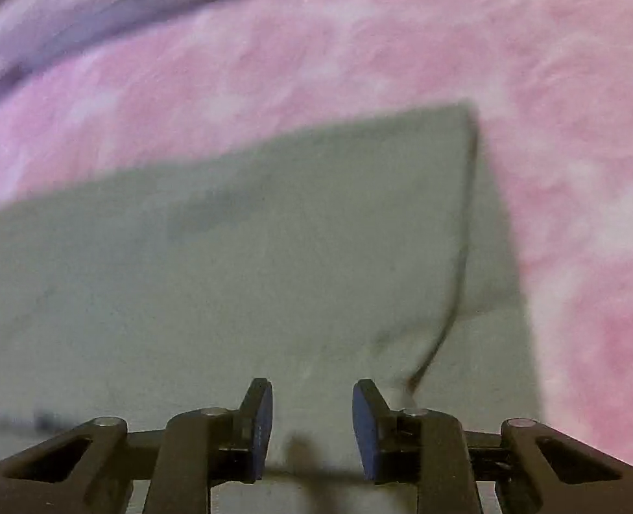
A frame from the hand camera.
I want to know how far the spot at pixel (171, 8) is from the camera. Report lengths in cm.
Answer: Close to 51.9 centimetres.
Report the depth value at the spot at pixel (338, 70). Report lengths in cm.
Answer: Roughly 33.6 centimetres from the viewpoint.
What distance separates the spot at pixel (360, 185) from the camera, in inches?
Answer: Roughly 10.4 inches from the viewpoint.
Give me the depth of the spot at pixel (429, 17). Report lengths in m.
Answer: Estimated at 0.351 metres.
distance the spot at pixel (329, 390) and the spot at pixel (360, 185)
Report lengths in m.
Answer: roughly 0.117 metres
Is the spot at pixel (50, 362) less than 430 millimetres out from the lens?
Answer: Yes
